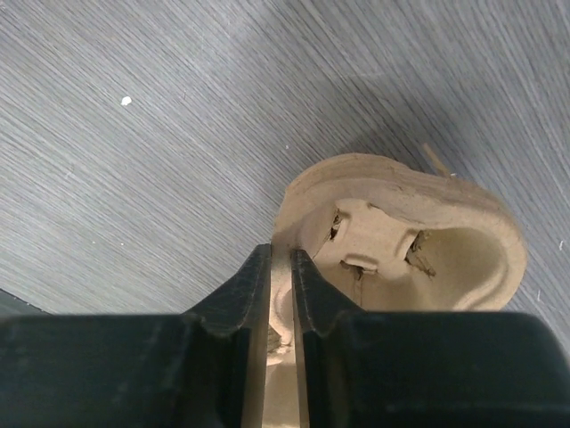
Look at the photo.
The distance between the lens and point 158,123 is 175 millimetres.
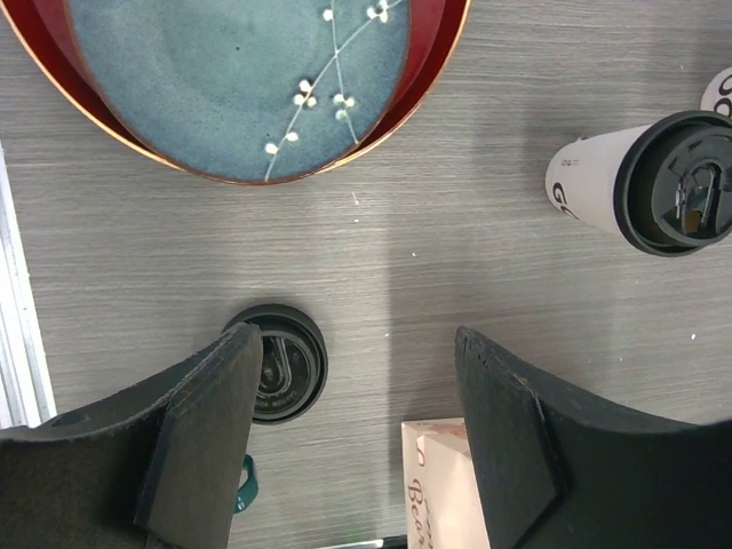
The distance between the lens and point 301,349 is 334 millimetres.
